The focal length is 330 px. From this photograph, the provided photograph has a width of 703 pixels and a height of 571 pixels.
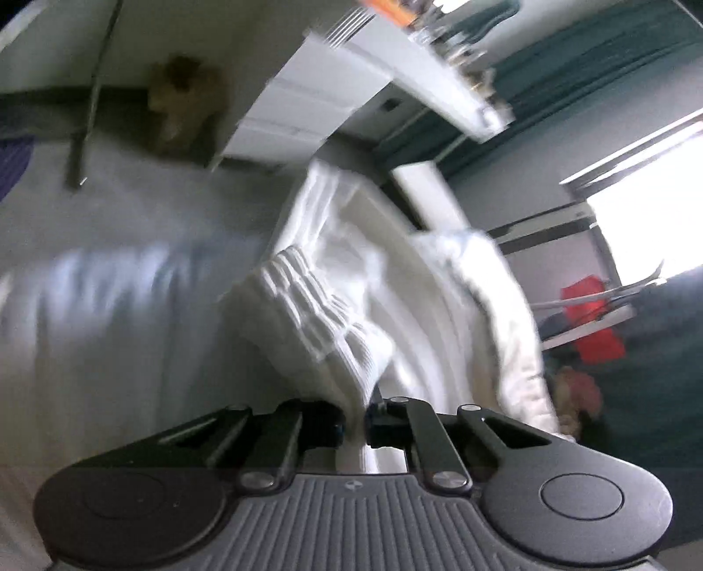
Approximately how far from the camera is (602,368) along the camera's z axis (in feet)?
4.199

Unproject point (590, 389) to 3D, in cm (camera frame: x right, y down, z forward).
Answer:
(106.6, 40.1, 121.9)

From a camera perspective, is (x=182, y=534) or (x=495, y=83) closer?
(x=182, y=534)

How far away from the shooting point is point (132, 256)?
19.7 cm

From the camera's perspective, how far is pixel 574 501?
0.147 ft

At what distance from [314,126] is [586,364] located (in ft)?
5.206

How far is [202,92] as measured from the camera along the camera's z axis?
84.1 centimetres

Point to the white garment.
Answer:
(333, 316)

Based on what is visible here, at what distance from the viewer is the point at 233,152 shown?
1040 mm

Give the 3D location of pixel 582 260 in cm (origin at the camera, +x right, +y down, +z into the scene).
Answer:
(116.5, -22.8, 144.0)

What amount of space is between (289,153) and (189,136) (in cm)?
41.5

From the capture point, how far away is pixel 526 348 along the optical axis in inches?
21.97

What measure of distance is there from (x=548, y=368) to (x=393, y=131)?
1666 millimetres

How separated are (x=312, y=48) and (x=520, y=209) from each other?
1.408m

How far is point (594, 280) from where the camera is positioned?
1.106m

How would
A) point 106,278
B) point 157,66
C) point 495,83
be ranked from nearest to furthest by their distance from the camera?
1. point 106,278
2. point 157,66
3. point 495,83

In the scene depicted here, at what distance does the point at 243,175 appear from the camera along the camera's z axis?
1160 millimetres

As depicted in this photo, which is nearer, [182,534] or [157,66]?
[182,534]
